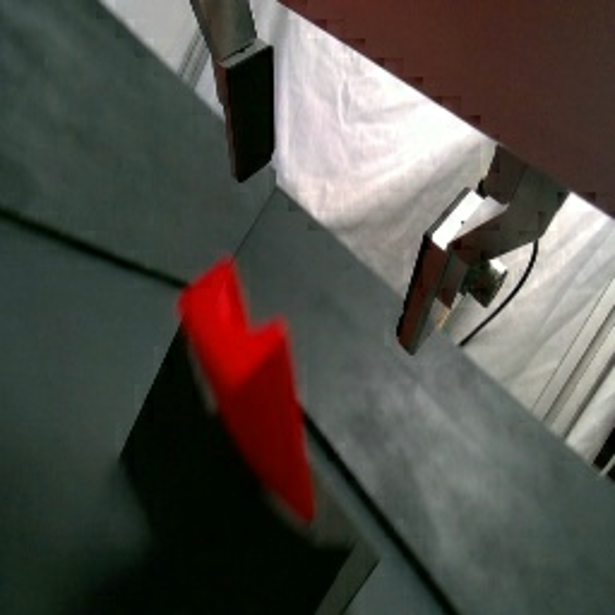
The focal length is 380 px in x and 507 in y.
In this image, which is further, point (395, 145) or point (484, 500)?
point (395, 145)

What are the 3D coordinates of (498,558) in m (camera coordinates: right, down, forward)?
(0.178, 0.167, 0.335)

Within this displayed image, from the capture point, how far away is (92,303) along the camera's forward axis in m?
0.306

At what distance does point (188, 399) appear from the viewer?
0.618ft

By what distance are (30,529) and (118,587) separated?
3.9 centimetres

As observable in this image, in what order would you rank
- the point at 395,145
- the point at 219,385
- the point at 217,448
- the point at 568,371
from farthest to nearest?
the point at 395,145
the point at 568,371
the point at 217,448
the point at 219,385

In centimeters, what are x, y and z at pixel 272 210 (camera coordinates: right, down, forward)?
(-4.5, -12.1, 60.9)

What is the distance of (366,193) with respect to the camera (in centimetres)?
65.3

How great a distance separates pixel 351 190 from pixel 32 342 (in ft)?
1.759

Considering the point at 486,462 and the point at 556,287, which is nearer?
the point at 486,462

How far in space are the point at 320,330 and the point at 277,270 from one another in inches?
4.04

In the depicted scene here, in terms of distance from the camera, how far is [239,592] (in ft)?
0.520

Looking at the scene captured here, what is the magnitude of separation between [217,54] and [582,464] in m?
0.457

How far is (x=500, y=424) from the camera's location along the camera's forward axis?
40.9 cm

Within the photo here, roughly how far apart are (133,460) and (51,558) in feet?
0.191

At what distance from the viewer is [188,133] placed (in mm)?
483

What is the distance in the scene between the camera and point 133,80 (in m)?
0.419

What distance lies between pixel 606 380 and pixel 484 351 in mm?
142

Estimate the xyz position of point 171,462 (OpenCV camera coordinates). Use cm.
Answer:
(-6.5, 5.8, 18.9)

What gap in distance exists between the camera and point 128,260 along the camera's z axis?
1.302ft

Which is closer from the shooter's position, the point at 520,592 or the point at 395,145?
the point at 520,592

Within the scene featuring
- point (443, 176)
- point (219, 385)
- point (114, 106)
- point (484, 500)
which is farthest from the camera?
point (443, 176)

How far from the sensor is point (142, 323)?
1.108 feet
